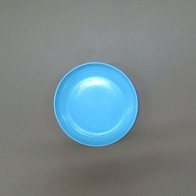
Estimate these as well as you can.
The estimated width of the blue plate near (95, 105) is 0.197 m.
In this image, the depth of the blue plate near (95, 105) is roughly 0.549 m.
